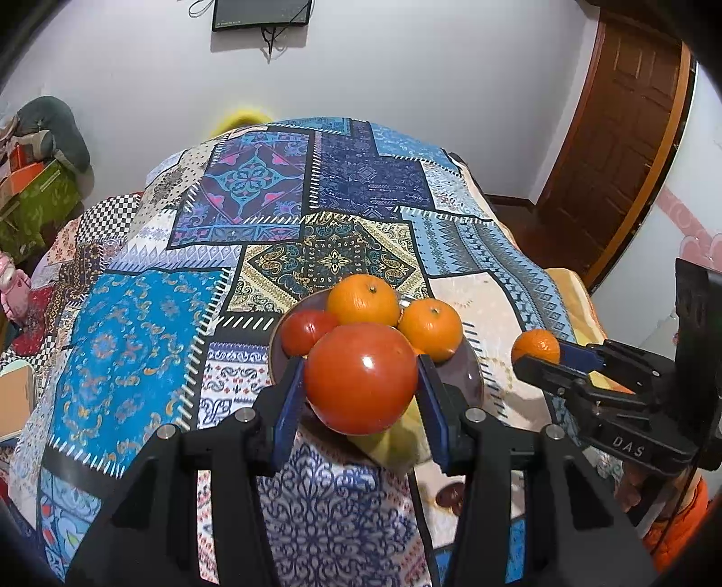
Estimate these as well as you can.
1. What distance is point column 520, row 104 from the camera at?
Estimated at 126.8 centimetres.
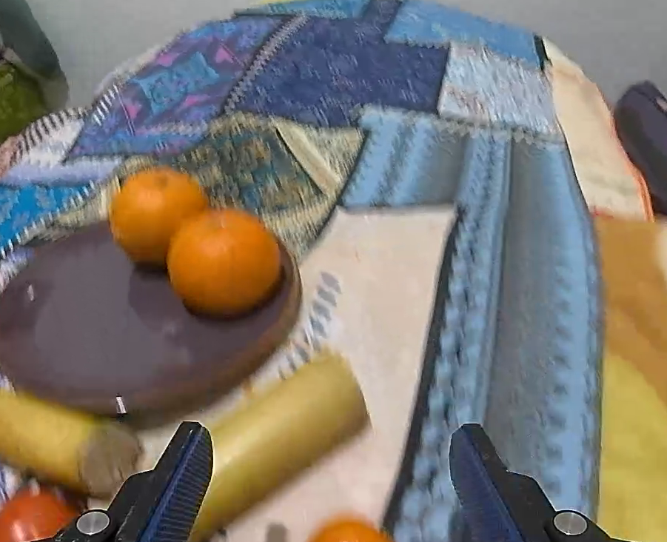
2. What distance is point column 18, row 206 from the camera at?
Estimated at 40.3 centimetres.
